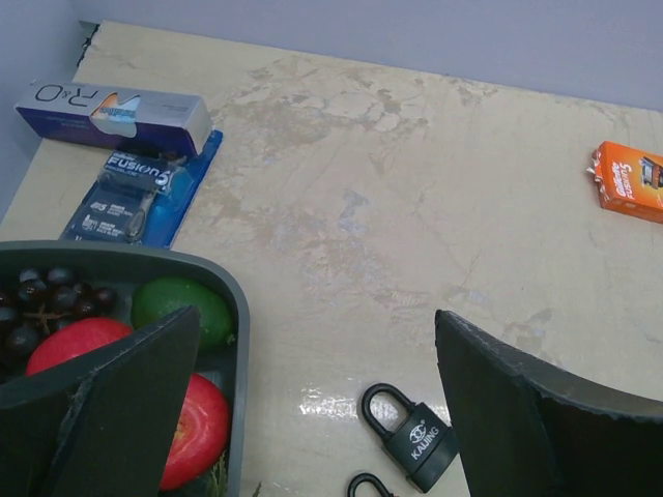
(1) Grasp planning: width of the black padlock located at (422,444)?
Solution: 51 millimeters
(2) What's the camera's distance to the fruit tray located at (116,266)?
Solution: 341 millimeters
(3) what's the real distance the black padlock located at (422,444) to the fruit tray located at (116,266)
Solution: 297 millimeters
